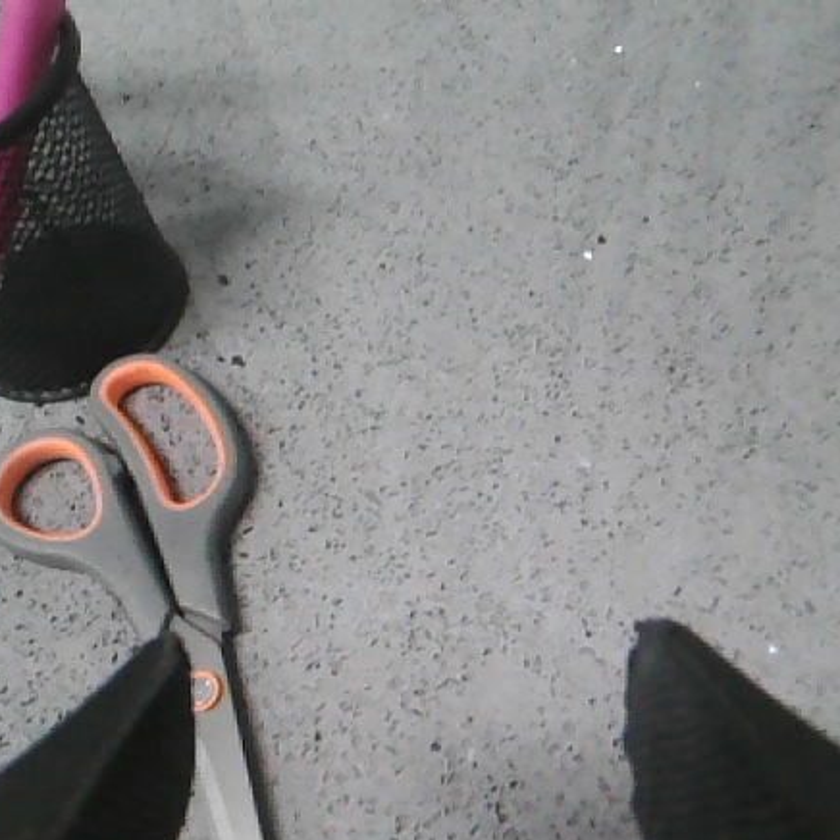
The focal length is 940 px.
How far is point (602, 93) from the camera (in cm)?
37.3
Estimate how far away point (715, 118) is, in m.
0.353
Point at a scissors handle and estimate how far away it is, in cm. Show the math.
Location: (193, 525)
Edge pixels: (144, 509), (252, 462)
Size in pixels = √((252 − 144)² + (509 − 462)²) = 118 px
True size ≈ 3.4 cm
Distance = focal length × true size / size in pixels = 940 × 3.4 / 118 = 27.1 cm
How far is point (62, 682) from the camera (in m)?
0.263
